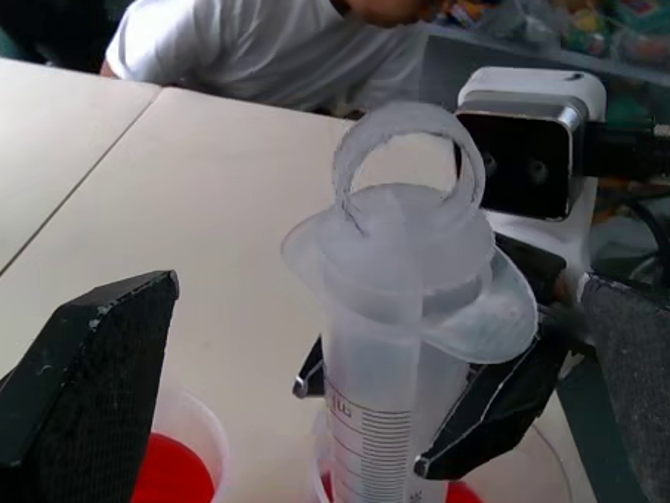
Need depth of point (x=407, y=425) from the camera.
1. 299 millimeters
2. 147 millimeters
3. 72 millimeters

2

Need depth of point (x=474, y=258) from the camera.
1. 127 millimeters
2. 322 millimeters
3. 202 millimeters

1

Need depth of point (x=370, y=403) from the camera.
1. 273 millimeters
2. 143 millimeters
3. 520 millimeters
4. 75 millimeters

2

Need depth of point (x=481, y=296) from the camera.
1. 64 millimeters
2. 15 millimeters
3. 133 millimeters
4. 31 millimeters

3

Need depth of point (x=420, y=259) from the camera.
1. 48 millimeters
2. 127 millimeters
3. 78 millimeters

2

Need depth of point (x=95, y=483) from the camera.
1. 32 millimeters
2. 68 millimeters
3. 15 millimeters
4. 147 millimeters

2

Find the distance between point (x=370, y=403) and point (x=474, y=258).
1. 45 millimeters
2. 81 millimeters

1

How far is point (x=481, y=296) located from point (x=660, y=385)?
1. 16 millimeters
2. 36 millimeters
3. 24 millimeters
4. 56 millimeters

4

